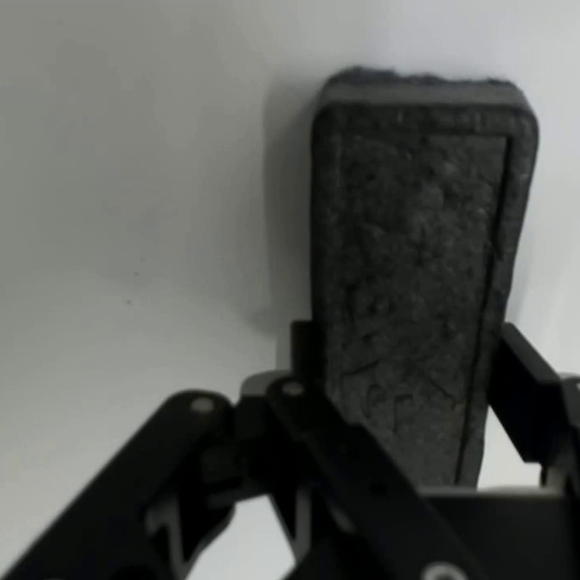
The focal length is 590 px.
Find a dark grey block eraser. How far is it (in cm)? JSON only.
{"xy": [426, 142], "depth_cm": 13.0}
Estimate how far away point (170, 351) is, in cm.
18.5
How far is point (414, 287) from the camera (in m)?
0.139
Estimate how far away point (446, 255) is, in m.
0.136
